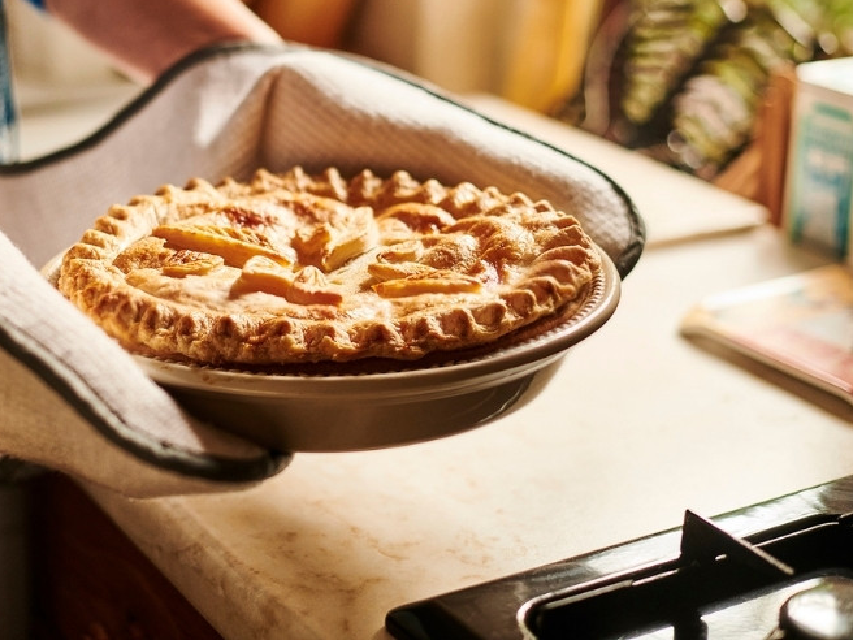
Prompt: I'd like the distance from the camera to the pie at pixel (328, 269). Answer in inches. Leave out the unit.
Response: 39.8

